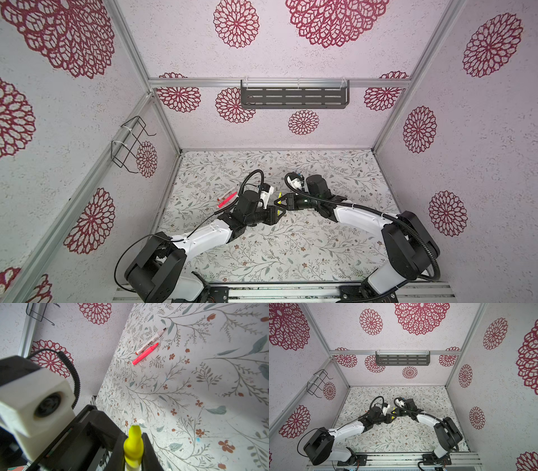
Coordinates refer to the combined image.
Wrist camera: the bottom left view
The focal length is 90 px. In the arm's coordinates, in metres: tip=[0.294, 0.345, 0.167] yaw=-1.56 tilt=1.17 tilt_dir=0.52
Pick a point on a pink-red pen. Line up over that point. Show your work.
Pink-red pen: pixel (145, 353)
Spot straight below the gripper: (190, 436)
Gap right in the picture ≈ -0.075 m
Gap up in the picture ≈ 0.239 m
Picture right, in the arm's axes = (cos(yaw), sin(yaw)) = (cos(-1.56), sin(-1.56)) = (0.011, -1.000)
Picture up, in the arm's axes = (-sin(yaw), cos(yaw)) = (1.000, 0.011)
Move = gap right * picture right + gap up * picture up = -0.075 * (0.011, -1.000) + 0.239 * (1.000, 0.011) = (0.238, 0.078) m
Goal = tip + move = (0.294, 0.345) + (0.238, 0.078) = (0.532, 0.423) m
Length of the move = sqrt(0.238^2 + 0.078^2) = 0.250 m
Lined up to begin with (within 0.02 m)? 0.250 >= 0.02, so no
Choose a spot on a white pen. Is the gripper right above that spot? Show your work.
White pen: pixel (150, 340)
Spot straight below the gripper: (190, 436)
Gap right in the picture ≈ -0.044 m
Gap up in the picture ≈ 0.269 m
Picture right, in the arm's axes = (cos(yaw), sin(yaw)) = (cos(-1.56), sin(-1.56)) = (0.011, -1.000)
Picture up, in the arm's axes = (-sin(yaw), cos(yaw)) = (1.000, 0.011)
Move = gap right * picture right + gap up * picture up = -0.044 * (0.011, -1.000) + 0.269 * (1.000, 0.011) = (0.269, 0.047) m
Goal = tip + move = (0.294, 0.345) + (0.269, 0.047) = (0.563, 0.392) m
Length of the move = sqrt(0.269^2 + 0.047^2) = 0.273 m
Lined up (within 0.02 m)? 0.273 >= 0.02, so no
